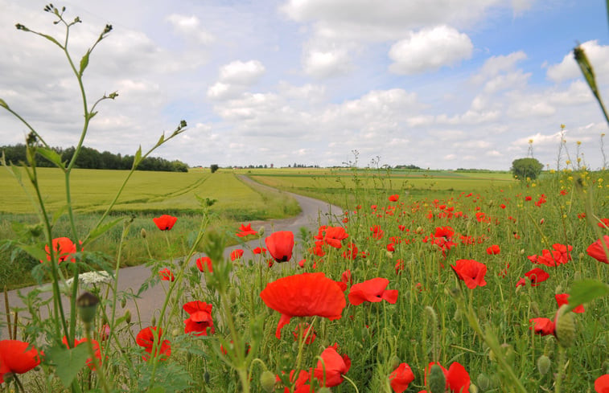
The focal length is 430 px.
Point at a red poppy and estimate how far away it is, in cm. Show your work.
Position in the image: (303, 297)
Edge pixels: (260, 296), (343, 296)
Size in pixels = 343 - 260 = 83 px
True size ~ 6.6 cm
Distance = focal length * true size / size in pixels = 430 * 6.6 / 83 = 34.2 cm
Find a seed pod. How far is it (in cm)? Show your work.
Position in the image: (565, 327)
Edge pixels: (563, 304), (566, 347)
Size in pixels = sqrt((566 - 563)**2 + (347 - 304)**2) = 43 px
True size ~ 2.5 cm
Distance = focal length * true size / size in pixels = 430 * 2.5 / 43 = 25.0 cm
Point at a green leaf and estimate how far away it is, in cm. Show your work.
Position in the image: (67, 362)
Edge pixels: (57, 375), (84, 344)
Size in pixels = sqrt((84 - 57)**2 + (375 - 344)**2) = 41 px
True size ~ 2.8 cm
Distance = focal length * true size / size in pixels = 430 * 2.8 / 41 = 29.4 cm
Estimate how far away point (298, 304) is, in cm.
34.5
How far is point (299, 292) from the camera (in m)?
0.34
